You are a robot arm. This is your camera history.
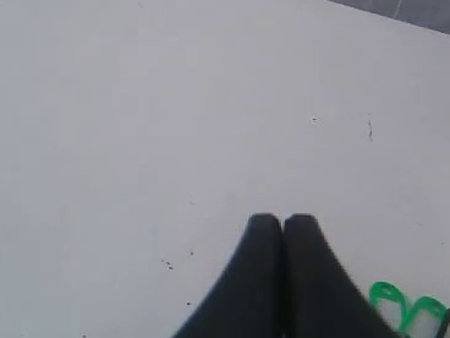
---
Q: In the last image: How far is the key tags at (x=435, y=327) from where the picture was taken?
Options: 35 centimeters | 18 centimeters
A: 35 centimeters
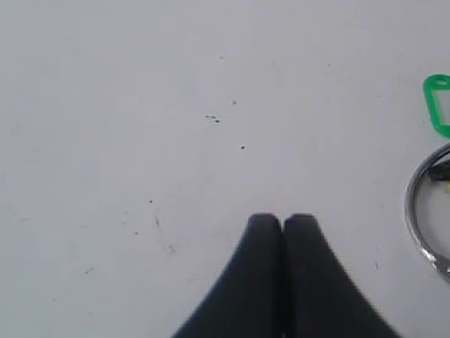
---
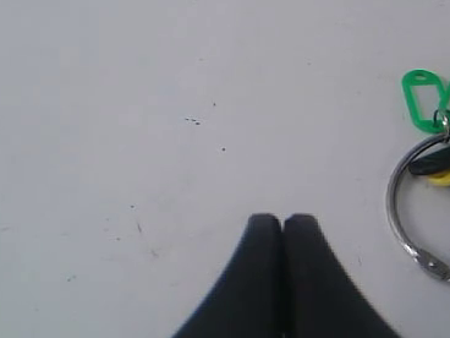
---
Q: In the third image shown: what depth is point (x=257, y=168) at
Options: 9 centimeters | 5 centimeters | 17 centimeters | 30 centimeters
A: 30 centimeters
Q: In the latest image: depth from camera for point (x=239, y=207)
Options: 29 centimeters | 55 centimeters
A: 29 centimeters
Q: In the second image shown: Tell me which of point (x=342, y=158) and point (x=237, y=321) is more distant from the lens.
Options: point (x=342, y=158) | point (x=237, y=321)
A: point (x=342, y=158)
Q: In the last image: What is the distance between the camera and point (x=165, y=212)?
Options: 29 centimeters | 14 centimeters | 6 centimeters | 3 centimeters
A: 29 centimeters
